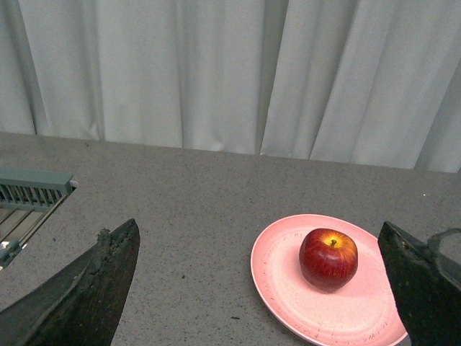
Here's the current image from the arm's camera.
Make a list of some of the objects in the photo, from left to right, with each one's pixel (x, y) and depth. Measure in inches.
green dish rack: [28, 197]; 24.1 in
red apple: [328, 258]; 14.4 in
pink plate: [364, 312]; 15.0 in
white curtain: [374, 82]; 24.5 in

